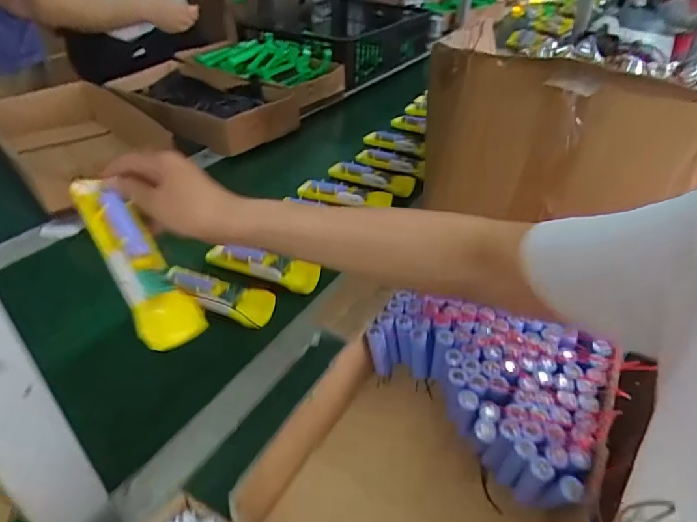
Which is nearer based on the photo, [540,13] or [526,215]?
[526,215]

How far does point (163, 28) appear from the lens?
960 millimetres

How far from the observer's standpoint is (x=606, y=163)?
1.672 feet

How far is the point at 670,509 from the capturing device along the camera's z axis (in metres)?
0.216

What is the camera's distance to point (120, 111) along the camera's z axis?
0.834m

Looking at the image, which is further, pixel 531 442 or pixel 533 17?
pixel 533 17

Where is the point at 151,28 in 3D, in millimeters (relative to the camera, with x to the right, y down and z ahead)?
(-415, -490, 985)

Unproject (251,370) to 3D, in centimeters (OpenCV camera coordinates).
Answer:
(-10.8, 12.2, 51.9)

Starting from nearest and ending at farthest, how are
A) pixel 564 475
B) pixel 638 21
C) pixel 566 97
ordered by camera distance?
pixel 564 475
pixel 566 97
pixel 638 21

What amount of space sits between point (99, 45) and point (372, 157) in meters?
0.703

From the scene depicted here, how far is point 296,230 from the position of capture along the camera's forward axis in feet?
1.340

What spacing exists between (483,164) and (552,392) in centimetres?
30.9

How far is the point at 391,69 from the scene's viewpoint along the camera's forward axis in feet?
3.990

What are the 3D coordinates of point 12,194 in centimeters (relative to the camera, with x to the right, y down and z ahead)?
(-64.1, -12.6, 89.3)

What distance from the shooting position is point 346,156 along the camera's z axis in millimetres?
1018

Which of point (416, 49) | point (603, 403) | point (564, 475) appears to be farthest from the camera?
point (416, 49)

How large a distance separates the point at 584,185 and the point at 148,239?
0.466 meters

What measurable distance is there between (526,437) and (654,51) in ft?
4.244

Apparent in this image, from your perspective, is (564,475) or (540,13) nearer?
(564,475)

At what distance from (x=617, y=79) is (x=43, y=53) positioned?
1.450 metres

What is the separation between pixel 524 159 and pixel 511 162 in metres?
0.015

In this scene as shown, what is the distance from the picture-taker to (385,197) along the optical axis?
0.758 metres

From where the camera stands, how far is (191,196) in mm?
406
